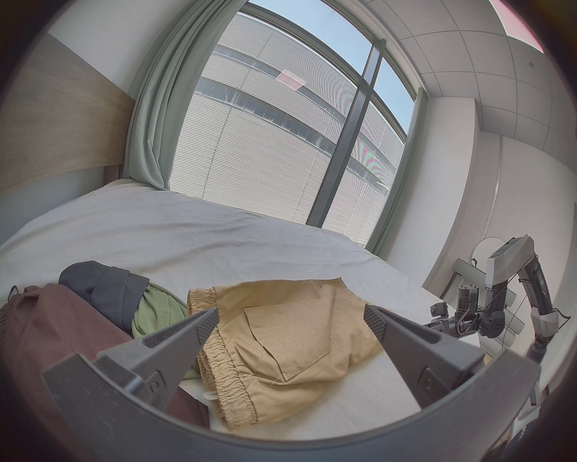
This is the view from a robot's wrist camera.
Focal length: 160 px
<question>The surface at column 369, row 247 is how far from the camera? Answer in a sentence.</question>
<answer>The camera is separated from the surface at column 369, row 247 by 75.2 in.</answer>
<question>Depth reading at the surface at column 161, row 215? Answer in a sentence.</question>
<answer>Looking through the camera, the surface at column 161, row 215 is about 18.3 in away.</answer>
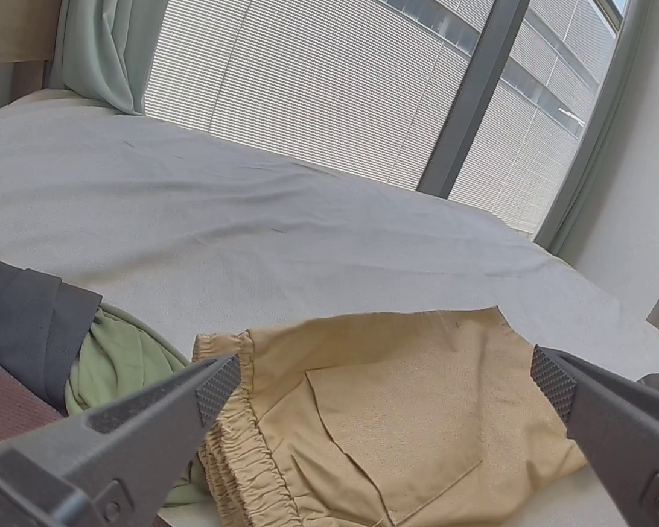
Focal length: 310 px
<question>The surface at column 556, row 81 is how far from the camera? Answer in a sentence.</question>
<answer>The camera is separated from the surface at column 556, row 81 by 49.0 in.</answer>
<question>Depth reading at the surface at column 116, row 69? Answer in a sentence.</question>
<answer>Looking through the camera, the surface at column 116, row 69 is about 27.3 in away.</answer>
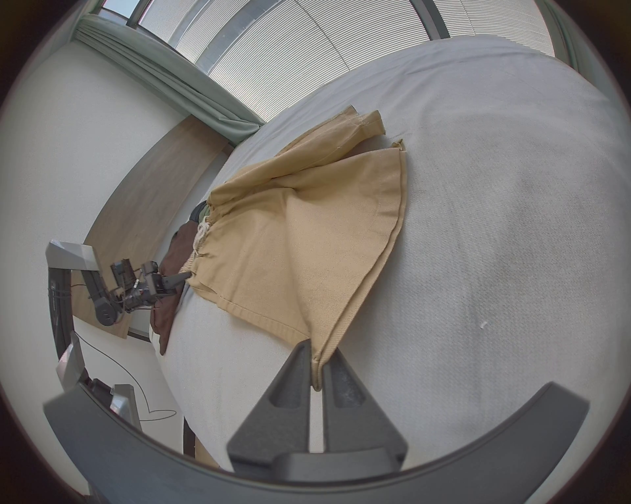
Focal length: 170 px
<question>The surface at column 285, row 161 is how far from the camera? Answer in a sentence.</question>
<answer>The camera is separated from the surface at column 285, row 161 by 7.3 in.</answer>
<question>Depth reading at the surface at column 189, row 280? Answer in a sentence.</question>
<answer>Looking through the camera, the surface at column 189, row 280 is about 13.1 in away.</answer>
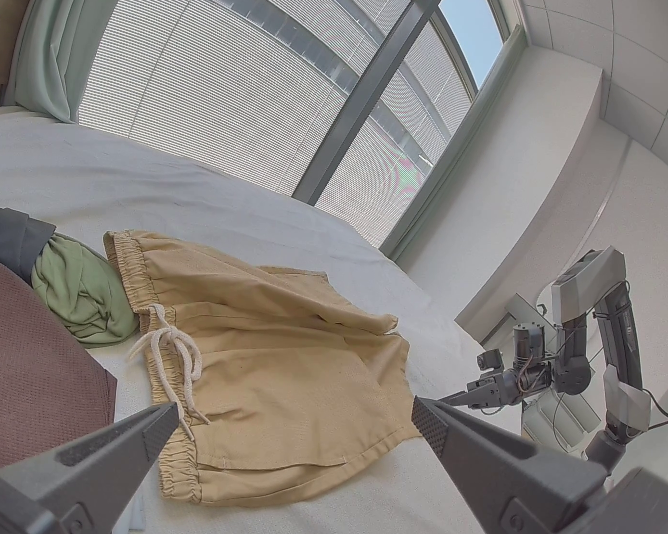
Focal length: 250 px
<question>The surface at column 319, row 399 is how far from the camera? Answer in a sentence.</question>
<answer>The camera is separated from the surface at column 319, row 399 by 10.8 in.</answer>
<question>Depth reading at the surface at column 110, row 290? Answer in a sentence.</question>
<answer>Looking through the camera, the surface at column 110, row 290 is about 7.1 in away.</answer>
